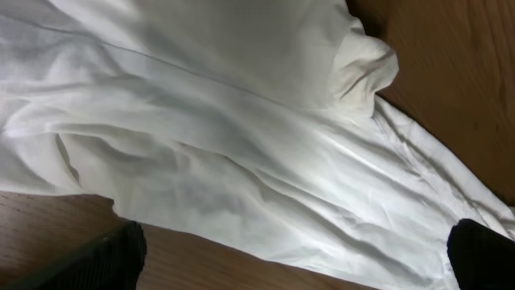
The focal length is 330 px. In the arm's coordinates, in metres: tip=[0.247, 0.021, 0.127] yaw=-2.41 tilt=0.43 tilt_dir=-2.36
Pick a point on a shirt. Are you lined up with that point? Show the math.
Shirt: at (226, 91)
Where the gripper would land: (206, 90)
Error right in the picture ≈ 0.014 m
Error up in the picture ≈ -0.003 m
Picture right, in the arm's axes = (cos(yaw), sin(yaw)) = (cos(-2.41), sin(-2.41)) = (-0.744, -0.668)
Picture up, in the arm's axes = (-sin(yaw), cos(yaw)) = (0.668, -0.744)
Move = error right * picture right + error up * picture up = 0.014 * (-0.744, -0.668) + (-0.003) * (0.668, -0.744) = (-0.012, -0.007) m
Target = tip + move = (0.247, 0.021) + (-0.012, -0.007) = (0.235, 0.014) m
Distance to move = sqrt((-0.012)^2 + (-0.007)^2) = 0.014 m
Lined up (within 0.02 m)? 0.014 < 0.02, so yes
